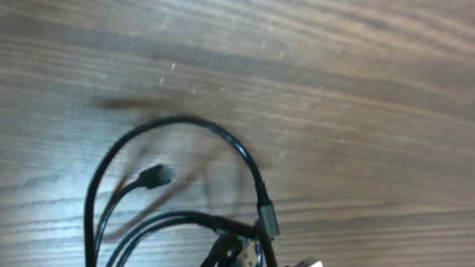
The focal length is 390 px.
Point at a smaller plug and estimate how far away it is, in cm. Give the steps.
Location: (156, 176)
Edges: (139, 182), (171, 171)
Size in the image = sqrt((171 - 139)^2 + (182 - 171)^2) = 34 px
Actual size ≈ 2.3 cm
Distance from the camera = focal length * actual size / size in the image = 390 * 2.3 / 34 = 26.4 cm
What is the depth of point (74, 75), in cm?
21.8
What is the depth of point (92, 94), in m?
0.226
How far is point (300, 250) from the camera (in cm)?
32.5
